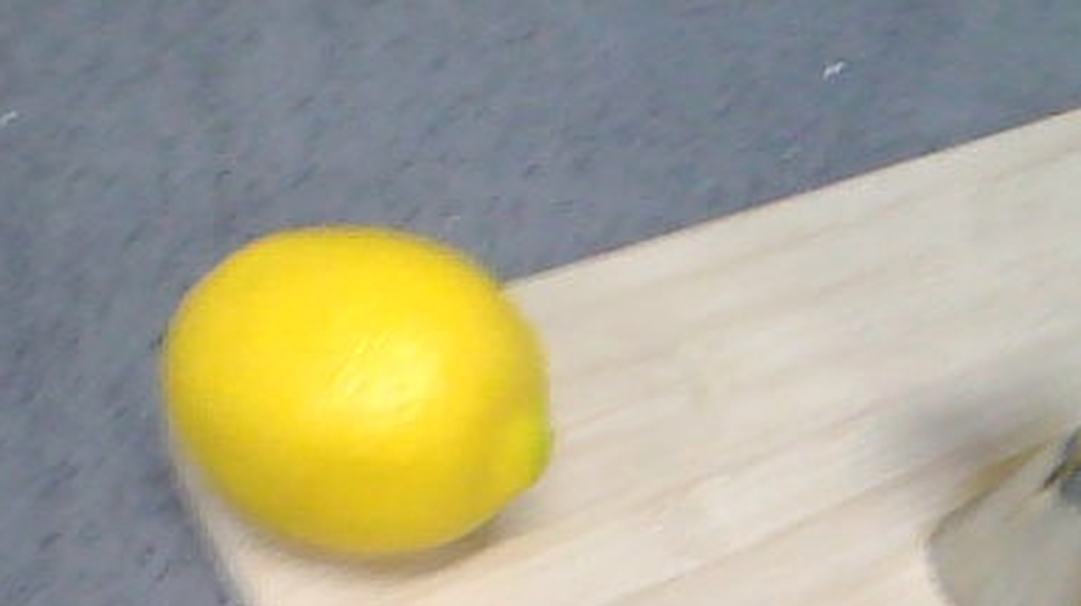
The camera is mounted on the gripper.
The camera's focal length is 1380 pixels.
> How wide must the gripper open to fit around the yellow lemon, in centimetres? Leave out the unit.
7.8
